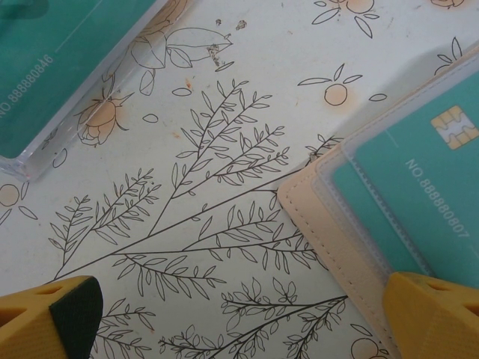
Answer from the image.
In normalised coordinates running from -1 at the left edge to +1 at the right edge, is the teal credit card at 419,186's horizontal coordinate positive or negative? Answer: positive
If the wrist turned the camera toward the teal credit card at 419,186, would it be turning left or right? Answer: right
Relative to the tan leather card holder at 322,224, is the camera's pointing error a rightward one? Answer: no
